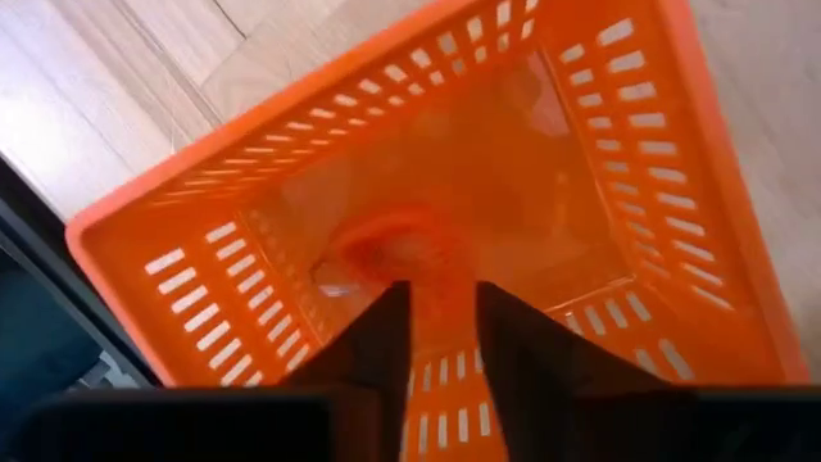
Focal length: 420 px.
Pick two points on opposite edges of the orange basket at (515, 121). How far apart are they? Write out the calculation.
Actual span ≈ 15.7 cm
Edges: (117, 316), (735, 162)
Span in the image = √((735 − 117)² + (316 − 162)²) = 637 px
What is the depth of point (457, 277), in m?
0.16
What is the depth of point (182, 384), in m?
0.12
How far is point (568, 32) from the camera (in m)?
0.12
